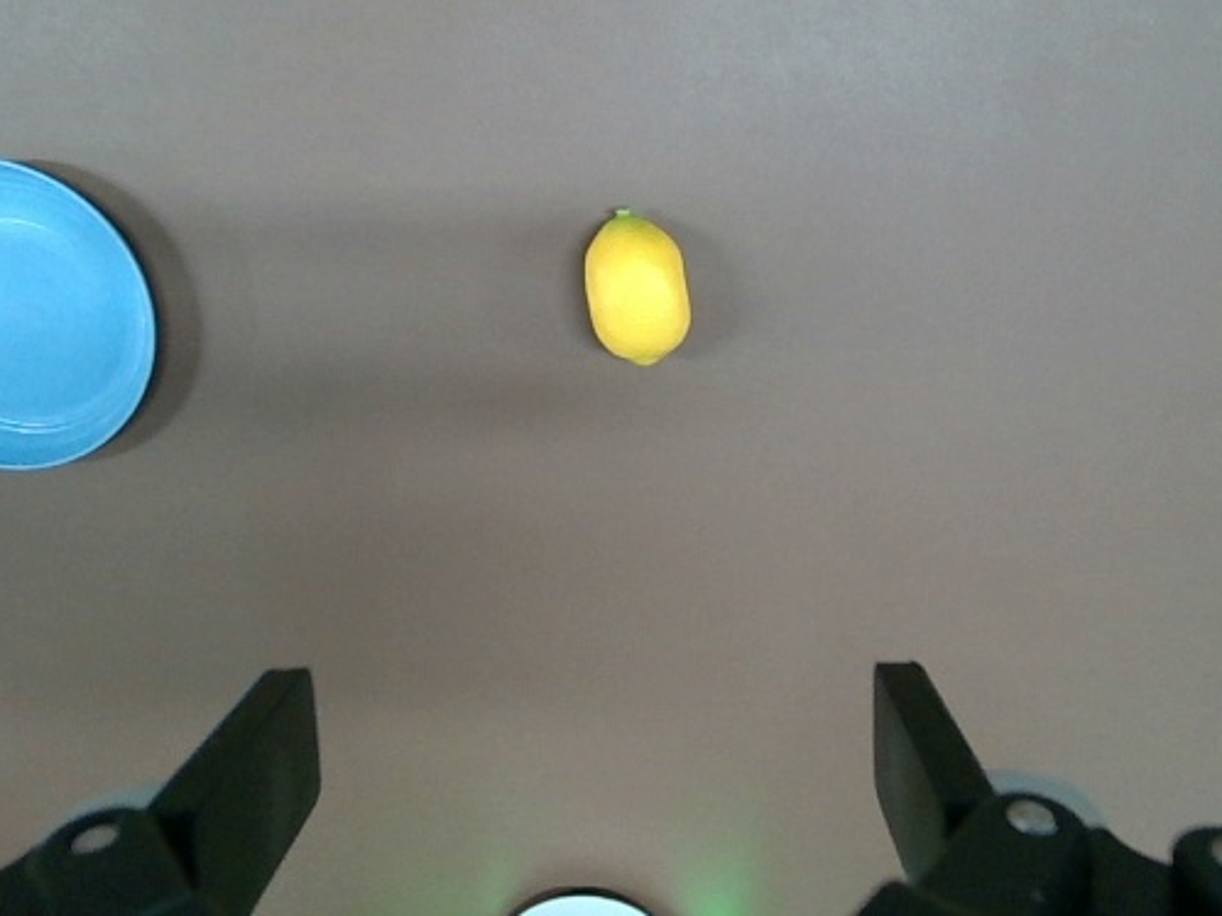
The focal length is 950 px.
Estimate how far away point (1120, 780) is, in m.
0.68
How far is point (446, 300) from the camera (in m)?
0.60
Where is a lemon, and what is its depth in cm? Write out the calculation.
Position in the image: (635, 273)
Edge pixels: (623, 208), (649, 363)
Size in pixels = √((649 − 623)² + (363 − 208)²) = 157 px
Physical size ≈ 9.3 cm
Depth = focal length × physical size / size in pixels = 950 × 9.3 / 157 = 56.3 cm
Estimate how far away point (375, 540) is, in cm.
64.1
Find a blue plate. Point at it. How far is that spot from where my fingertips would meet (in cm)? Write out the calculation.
Where the fingertips would meet: pixel (596, 677), depth ≈ 16.4 cm
Blue plate: pixel (13, 334), depth ≈ 59.8 cm
Forward = object depth − fingertip depth = 59.8 − 16.4 = 43.4 cm
Right of the fingertips ≈ -40.1 cm
Down from the fingertips ≈ -5.8 cm
Total distance = √(forward² + right² + down²) = √(43.4² + (-40.1)² + (-5.8)²) = 59.4 cm
